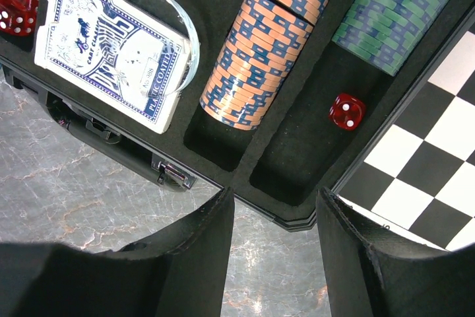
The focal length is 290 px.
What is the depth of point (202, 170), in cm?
20.0
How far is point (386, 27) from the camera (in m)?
0.134
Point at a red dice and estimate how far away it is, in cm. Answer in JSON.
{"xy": [21, 29], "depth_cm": 19.5}
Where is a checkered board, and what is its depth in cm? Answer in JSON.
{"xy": [454, 181], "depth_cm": 22.6}
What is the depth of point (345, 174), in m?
0.183
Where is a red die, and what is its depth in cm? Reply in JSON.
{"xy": [348, 109], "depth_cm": 17.4}
